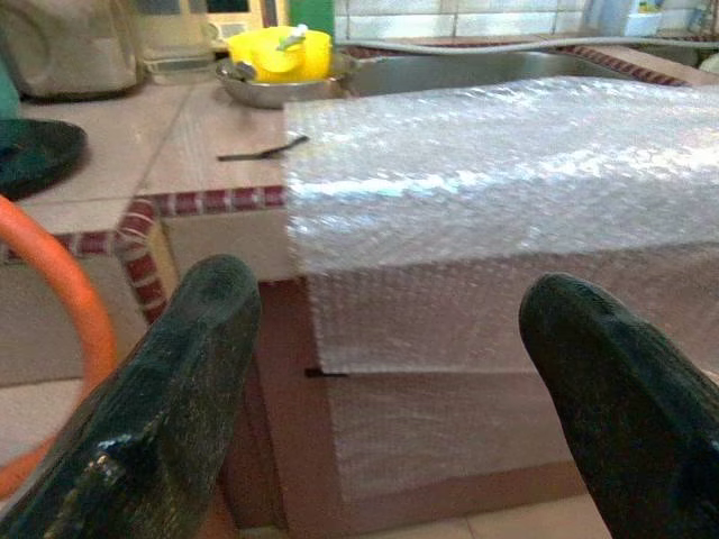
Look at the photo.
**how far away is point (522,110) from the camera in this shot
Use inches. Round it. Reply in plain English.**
From where the picture was taken, point (522,110) is about 15in away.

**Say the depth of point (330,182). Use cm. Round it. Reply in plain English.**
The camera is separated from point (330,182) by 30cm.

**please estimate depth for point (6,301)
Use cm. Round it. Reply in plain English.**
Point (6,301) has a depth from the camera of 29cm.

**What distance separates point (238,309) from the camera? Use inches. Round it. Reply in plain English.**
Seen from the camera, point (238,309) lies at a depth of 3in.

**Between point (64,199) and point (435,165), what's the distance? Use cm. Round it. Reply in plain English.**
Measured point to point, point (64,199) and point (435,165) are 26cm apart.

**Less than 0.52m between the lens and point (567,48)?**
no

